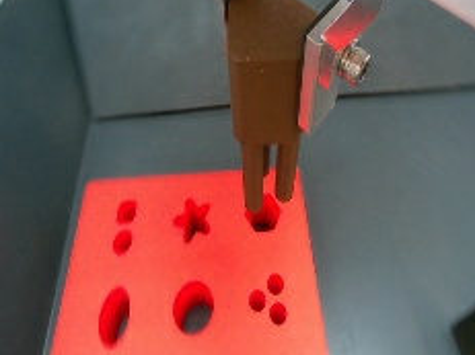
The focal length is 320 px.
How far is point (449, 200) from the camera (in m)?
0.396
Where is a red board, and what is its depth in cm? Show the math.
Position in the image: (149, 255)
Edge pixels: (64, 288), (315, 288)
Size in the image = 315 − 64 = 251 px
Physical size ≈ 22.6 cm
Depth = focal length × physical size ÷ size in the image = 320 × 22.6 ÷ 251 = 28.8 cm
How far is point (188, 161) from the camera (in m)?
0.416
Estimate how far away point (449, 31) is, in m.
0.468
